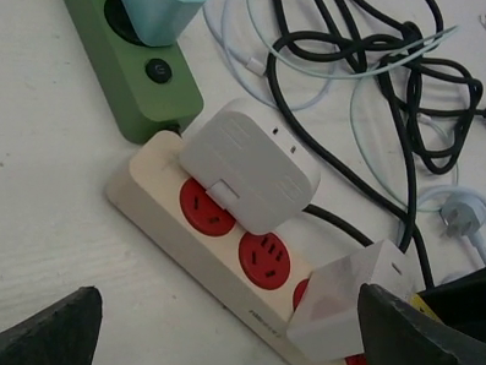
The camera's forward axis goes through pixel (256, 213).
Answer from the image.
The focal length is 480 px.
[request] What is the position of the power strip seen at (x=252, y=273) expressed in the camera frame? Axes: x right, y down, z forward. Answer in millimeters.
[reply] (-2, 33, 261)
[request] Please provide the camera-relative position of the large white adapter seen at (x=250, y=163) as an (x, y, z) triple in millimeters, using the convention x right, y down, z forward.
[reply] (-3, -24, 235)
